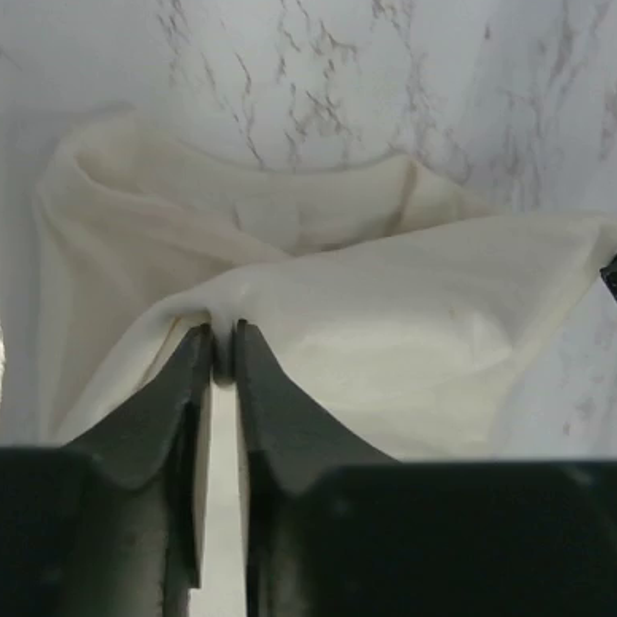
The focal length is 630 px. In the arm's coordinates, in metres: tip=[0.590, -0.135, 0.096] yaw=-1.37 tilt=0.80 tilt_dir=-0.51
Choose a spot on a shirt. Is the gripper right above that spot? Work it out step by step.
Shirt: at (411, 336)
Where the gripper would land: (100, 259)
Gap right in the image ≈ 0.096 m
Gap up in the image ≈ -0.032 m
Image right, in the arm's axes = (cos(yaw), sin(yaw)) = (cos(-1.37), sin(-1.37)) = (0.199, -0.980)
Image up, in the arm's axes = (-sin(yaw), cos(yaw)) = (0.980, 0.199)
Move = gap right * image right + gap up * image up = 0.096 * (0.199, -0.980) + (-0.032) * (0.980, 0.199) = (-0.012, -0.100) m
Target = tip + move = (0.590, -0.135) + (-0.012, -0.100) = (0.578, -0.235) m
Distance to move = sqrt((-0.012)^2 + (-0.100)^2) = 0.101 m
Lined up (within 0.02 m)? 0.101 >= 0.02, so no
